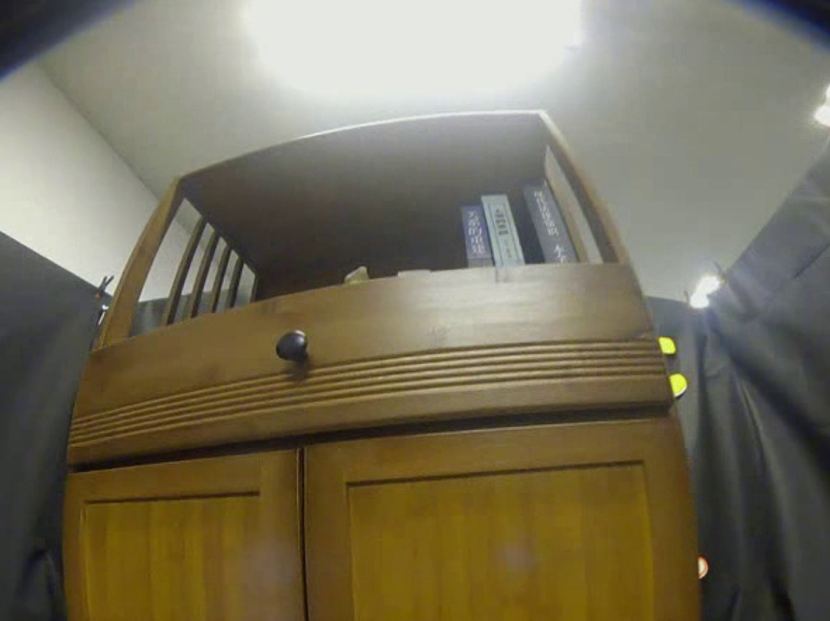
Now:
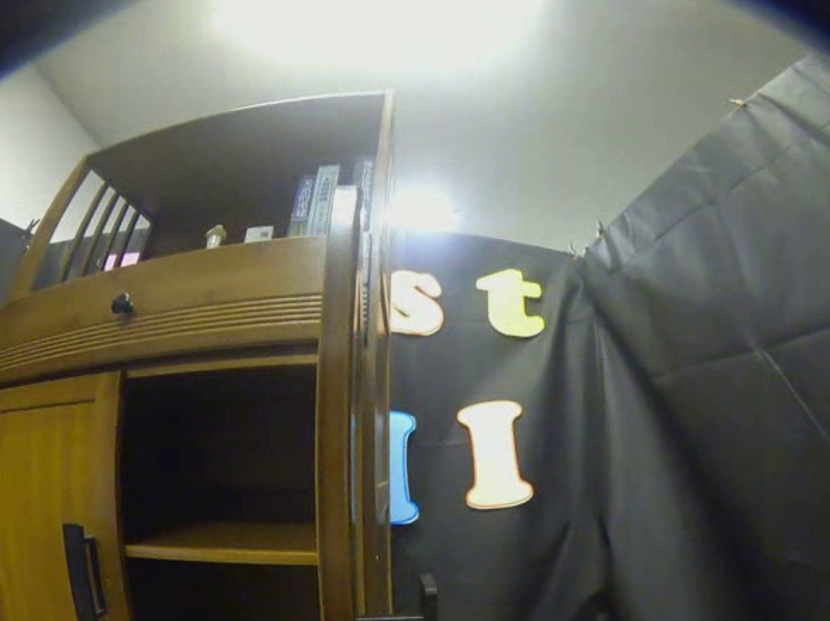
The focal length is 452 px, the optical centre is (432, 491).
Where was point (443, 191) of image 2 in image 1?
hidden
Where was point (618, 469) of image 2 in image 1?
[794, 529]
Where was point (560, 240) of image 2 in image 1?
[676, 290]
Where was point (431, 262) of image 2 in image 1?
hidden
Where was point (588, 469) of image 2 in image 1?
[755, 532]
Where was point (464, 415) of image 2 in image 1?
hidden
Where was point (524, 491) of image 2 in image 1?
hidden
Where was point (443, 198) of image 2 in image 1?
hidden
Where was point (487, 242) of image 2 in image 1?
hidden
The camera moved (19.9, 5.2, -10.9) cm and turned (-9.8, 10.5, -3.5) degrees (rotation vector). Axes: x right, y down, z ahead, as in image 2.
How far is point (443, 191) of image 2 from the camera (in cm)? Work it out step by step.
Match in image 1: hidden, so can't triangulate
Estimated depth ~ 126.9 cm
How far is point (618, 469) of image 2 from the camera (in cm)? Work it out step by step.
Match in image 1: (794, 529)
Lens distortion: too large to triangulate
Estimated depth ~ 100.9 cm
